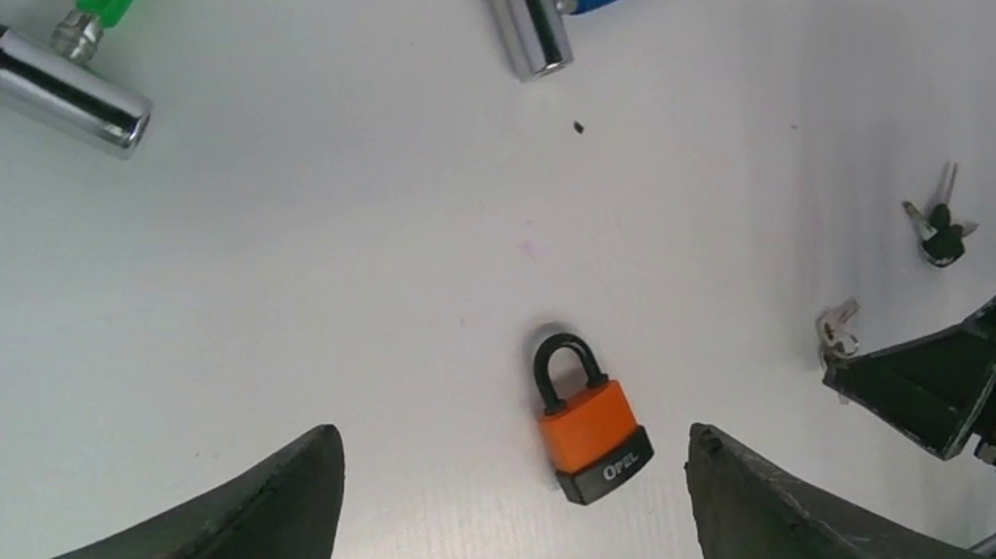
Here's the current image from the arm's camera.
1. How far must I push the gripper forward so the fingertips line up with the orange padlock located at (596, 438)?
81 millimeters
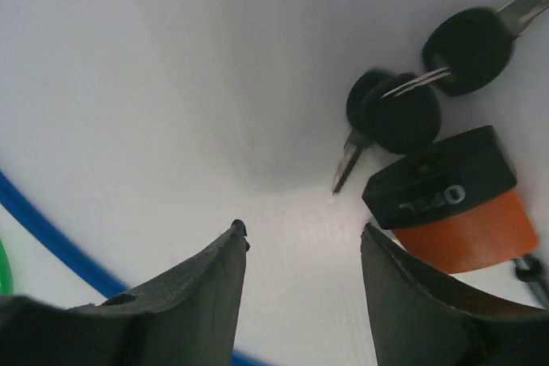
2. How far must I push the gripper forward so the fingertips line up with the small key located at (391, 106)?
8 millimeters
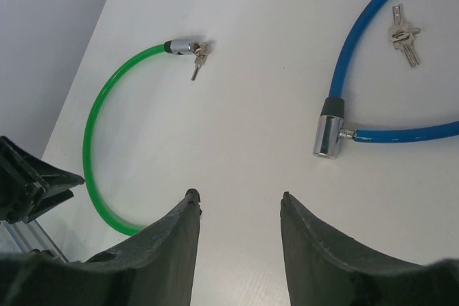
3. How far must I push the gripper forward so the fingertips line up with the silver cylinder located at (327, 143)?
116 millimeters
